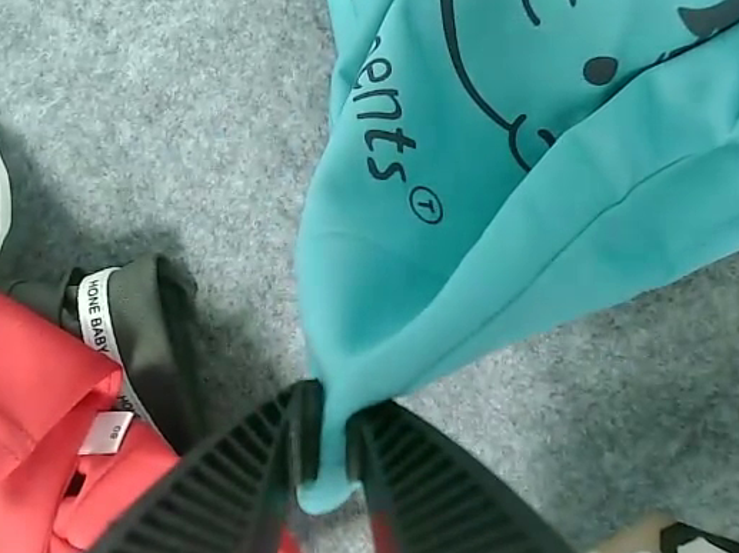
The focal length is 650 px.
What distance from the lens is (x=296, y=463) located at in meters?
0.122

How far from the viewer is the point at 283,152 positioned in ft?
0.708

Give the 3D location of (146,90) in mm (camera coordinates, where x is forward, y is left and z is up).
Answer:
(213, 73, 61)

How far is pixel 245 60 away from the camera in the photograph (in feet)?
0.684

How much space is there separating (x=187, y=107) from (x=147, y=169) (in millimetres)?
25

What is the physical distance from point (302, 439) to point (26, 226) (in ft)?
0.516

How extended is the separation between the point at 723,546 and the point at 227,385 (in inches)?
6.51

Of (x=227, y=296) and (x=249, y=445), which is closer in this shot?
(x=249, y=445)

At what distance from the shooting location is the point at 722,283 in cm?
20.2

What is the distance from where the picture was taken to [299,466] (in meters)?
0.123

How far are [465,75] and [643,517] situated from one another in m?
0.155

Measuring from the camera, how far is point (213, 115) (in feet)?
0.701

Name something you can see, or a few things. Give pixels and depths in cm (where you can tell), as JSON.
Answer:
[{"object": "teal shirt", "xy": [555, 159]}, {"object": "red shirt", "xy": [27, 530], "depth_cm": 17.2}, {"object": "dark garment", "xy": [155, 343], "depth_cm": 19.4}]

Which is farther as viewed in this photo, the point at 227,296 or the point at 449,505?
the point at 227,296

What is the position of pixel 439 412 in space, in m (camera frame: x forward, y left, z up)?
(0.217, -0.023, -0.045)

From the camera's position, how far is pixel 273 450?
4.32 inches

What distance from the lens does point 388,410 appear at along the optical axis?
127mm

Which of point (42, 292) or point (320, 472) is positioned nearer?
point (320, 472)
